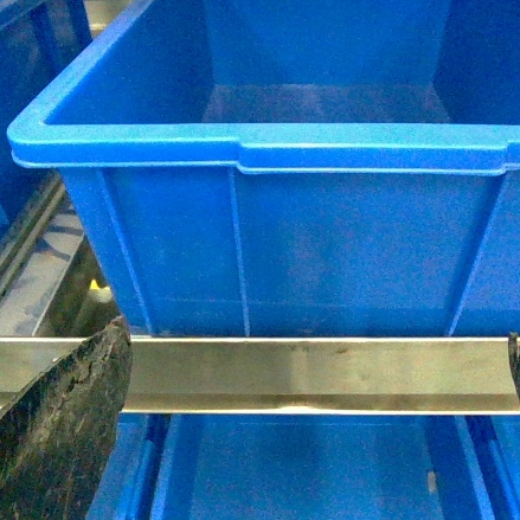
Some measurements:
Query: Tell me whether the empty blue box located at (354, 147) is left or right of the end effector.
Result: right
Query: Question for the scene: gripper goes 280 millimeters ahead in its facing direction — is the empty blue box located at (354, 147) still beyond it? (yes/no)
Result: no
